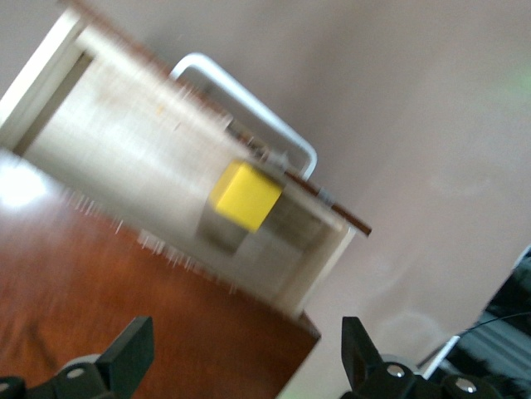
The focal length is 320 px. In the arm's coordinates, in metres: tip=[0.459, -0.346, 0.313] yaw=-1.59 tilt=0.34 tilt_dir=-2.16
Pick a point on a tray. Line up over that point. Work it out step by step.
Tray: pixel (133, 150)
Where the gripper would land: (205, 214)
Error right in the picture ≈ -0.064 m
Error up in the picture ≈ 0.074 m
Picture right, in the arm's axes = (cos(yaw), sin(yaw)) = (cos(-1.59), sin(-1.59)) = (-0.019, -1.000)
Picture up, in the arm's axes = (-sin(yaw), cos(yaw)) = (1.000, -0.019)
Move = error right × picture right + error up × picture up = -0.064 × (-0.019, -1.000) + 0.074 × (1.000, -0.019) = (0.075, 0.063) m
Goal = tip + move = (0.459, -0.346) + (0.075, 0.063) = (0.534, -0.283) m
Distance to move = √(0.075² + 0.063²) = 0.098 m
Lined up to begin with (within 0.02 m)? 0.098 ≥ 0.02, so no
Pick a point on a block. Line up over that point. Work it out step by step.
Block: pixel (245, 195)
Where the gripper would land: (205, 214)
Error right in the picture ≈ 0.035 m
Error up in the picture ≈ 0.029 m
Picture right, in the arm's axes = (cos(yaw), sin(yaw)) = (cos(-1.59), sin(-1.59)) = (-0.019, -1.000)
Picture up, in the arm's axes = (-sin(yaw), cos(yaw)) = (1.000, -0.019)
Move = error right × picture right + error up × picture up = 0.035 × (-0.019, -1.000) + 0.029 × (1.000, -0.019) = (0.028, -0.036) m
Goal = tip + move = (0.459, -0.346) + (0.028, -0.036) = (0.487, -0.382) m
Distance to move = √(0.028² + (-0.036)²) = 0.046 m
Lined up to begin with (within 0.02 m)? 0.046 ≥ 0.02, so no
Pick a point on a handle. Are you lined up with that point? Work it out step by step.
Handle: pixel (250, 109)
Where the gripper would land: (205, 214)
Error right in the picture ≈ 0.057 m
Error up in the picture ≈ 0.109 m
Picture right, in the arm's axes = (cos(yaw), sin(yaw)) = (cos(-1.59), sin(-1.59)) = (-0.019, -1.000)
Picture up, in the arm's axes = (-sin(yaw), cos(yaw)) = (1.000, -0.019)
Move = error right × picture right + error up × picture up = 0.057 × (-0.019, -1.000) + 0.109 × (1.000, -0.019) = (0.108, -0.059) m
Goal = tip + move = (0.459, -0.346) + (0.108, -0.059) = (0.567, -0.405) m
Distance to move = √(0.108² + (-0.059)²) = 0.123 m
Lined up (within 0.02 m)? 0.123 ≥ 0.02, so no
